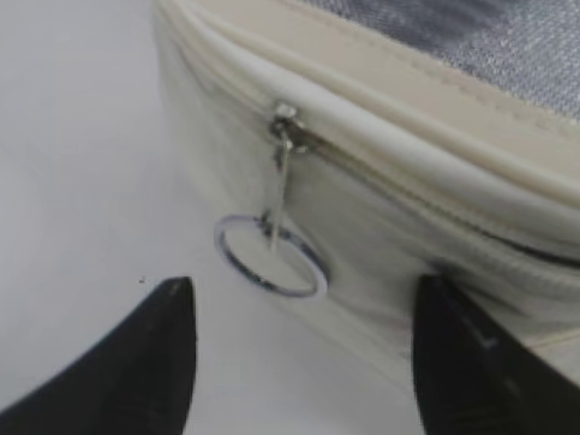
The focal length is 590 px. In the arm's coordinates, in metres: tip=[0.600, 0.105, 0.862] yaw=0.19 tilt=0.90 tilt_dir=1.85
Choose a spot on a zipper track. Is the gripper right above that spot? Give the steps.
Zipper track: pixel (411, 174)
Where the gripper would land: (330, 414)
Gap right in the picture ≈ 0.021 m
Gap up in the picture ≈ 0.018 m
Picture right, in the arm's axes = (cos(yaw), sin(yaw)) = (cos(0.19), sin(0.19)) = (0.982, 0.189)
Picture up, in the arm's axes = (-sin(yaw), cos(yaw)) = (-0.189, 0.982)
Move = gap right · picture right + gap up · picture up = 0.021 · (0.982, 0.189) + 0.018 · (-0.189, 0.982) = (0.017, 0.022) m
Target = tip + move = (0.600, 0.105) + (0.017, 0.022) = (0.617, 0.127) m
Length of the move = √(0.017² + 0.022²) = 0.028 m
Lined up (within 0.02 m)? 0.028 ≥ 0.02, so no
